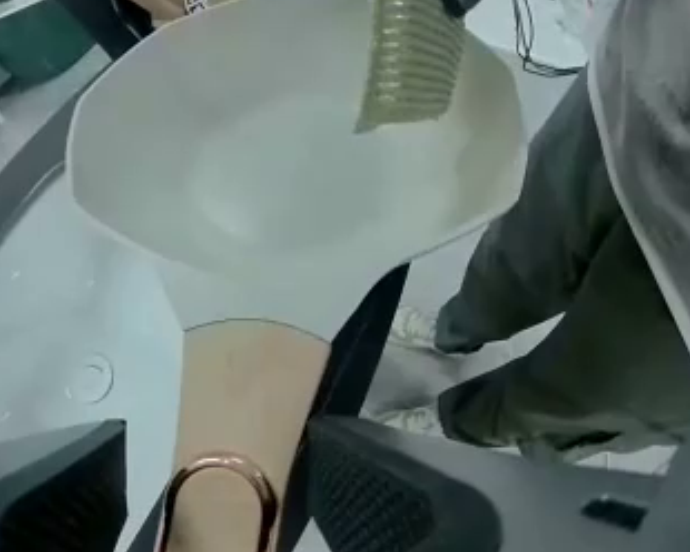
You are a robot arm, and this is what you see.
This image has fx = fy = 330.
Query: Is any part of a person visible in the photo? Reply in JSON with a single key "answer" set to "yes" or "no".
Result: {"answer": "yes"}
Query: Depth estimate for the point at (330, 43), please. [centimeters]
Result: 28.3 cm
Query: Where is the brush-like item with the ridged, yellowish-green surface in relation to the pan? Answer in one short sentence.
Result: It is over the inside of the pan, on the side farther from the pan's handle.
Query: What is the distance between the camera and the point at (403, 30)? [centimeters]
Result: 11.6 cm
Query: Give the 3D distance separating the point at (152, 65) and the scrubber at pixel (410, 34). [centimeters]
Result: 24.2 cm
Query: What depth does the camera see the scrubber at pixel (410, 34) at? [centimeters]
Result: 11.9 cm
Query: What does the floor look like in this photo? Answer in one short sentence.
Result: The floor is pale, whitish or light grey.
